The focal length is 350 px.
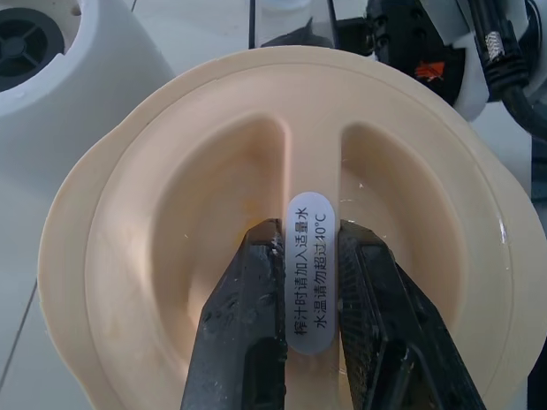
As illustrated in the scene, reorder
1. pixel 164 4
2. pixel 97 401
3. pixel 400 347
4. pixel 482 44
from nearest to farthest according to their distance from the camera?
pixel 400 347
pixel 97 401
pixel 482 44
pixel 164 4

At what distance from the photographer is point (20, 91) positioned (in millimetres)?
134

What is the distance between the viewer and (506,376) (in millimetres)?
93

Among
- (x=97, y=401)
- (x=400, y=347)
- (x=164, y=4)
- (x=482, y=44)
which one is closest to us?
(x=400, y=347)

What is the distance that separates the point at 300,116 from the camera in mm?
105

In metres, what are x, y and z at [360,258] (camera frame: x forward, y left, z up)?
(0.076, -0.019, -0.012)

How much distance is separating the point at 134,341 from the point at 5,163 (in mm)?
128

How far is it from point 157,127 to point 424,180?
0.268 ft

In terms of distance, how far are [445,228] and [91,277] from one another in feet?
0.329

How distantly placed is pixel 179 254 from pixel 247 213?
2.5cm

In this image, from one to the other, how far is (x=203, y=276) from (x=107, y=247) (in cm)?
3.1

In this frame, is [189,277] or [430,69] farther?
[430,69]

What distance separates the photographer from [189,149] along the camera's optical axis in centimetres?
10.3

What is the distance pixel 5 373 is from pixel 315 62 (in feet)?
0.951

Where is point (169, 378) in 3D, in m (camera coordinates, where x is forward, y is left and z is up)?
(0.088, 0.026, -0.044)

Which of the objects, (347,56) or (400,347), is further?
(347,56)

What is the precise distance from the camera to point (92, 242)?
96mm

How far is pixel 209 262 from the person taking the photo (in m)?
0.113

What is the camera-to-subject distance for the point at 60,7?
147 mm

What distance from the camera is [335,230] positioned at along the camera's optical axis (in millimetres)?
91

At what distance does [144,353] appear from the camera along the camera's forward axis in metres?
0.088

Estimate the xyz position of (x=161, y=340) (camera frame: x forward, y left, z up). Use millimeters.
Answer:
(88, 28, -34)

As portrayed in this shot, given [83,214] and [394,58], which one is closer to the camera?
[83,214]
